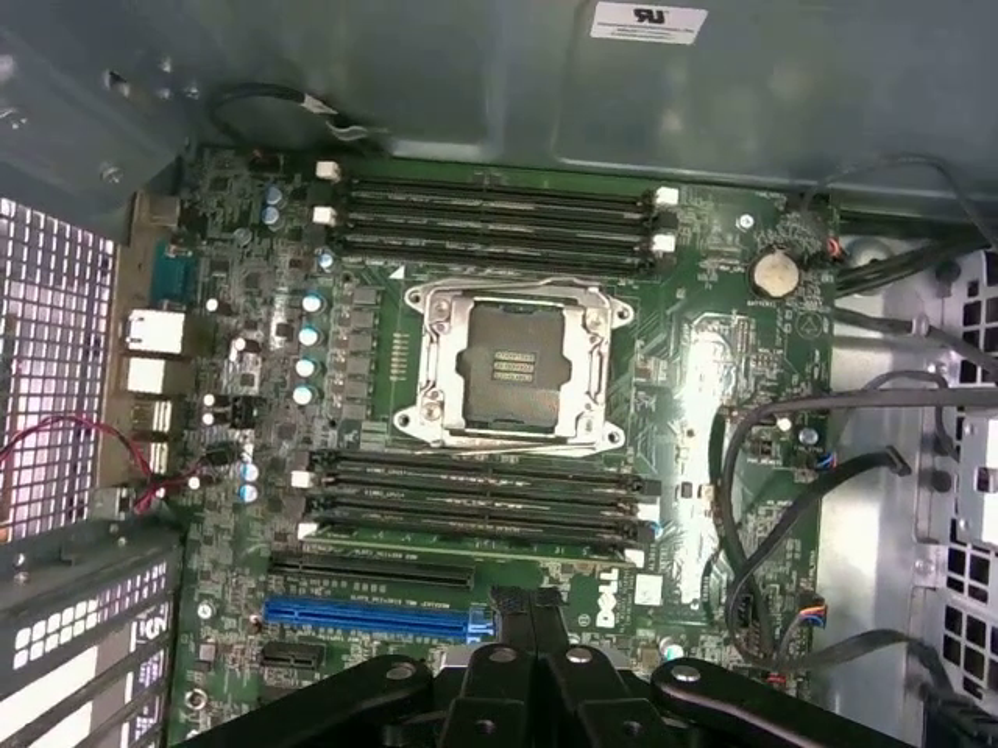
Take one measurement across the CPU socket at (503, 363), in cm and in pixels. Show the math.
Real span ≈ 8.4 cm
Edge pixels: (421, 357), (608, 371)
Span in pixels = √((608 − 421)² + (371 − 357)²) = 188 px
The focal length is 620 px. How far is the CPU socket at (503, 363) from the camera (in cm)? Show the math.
Distance = focal length × real span / span in pixels = 620 × 8.4 / 188 = 27.7 cm
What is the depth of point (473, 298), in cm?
27.4
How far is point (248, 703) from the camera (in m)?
0.277
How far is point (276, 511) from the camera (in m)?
0.279
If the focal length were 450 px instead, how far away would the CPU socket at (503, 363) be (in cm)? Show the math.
Distance = focal length × real span / span in pixels = 450 × 8.4 / 188 = 20.1 cm
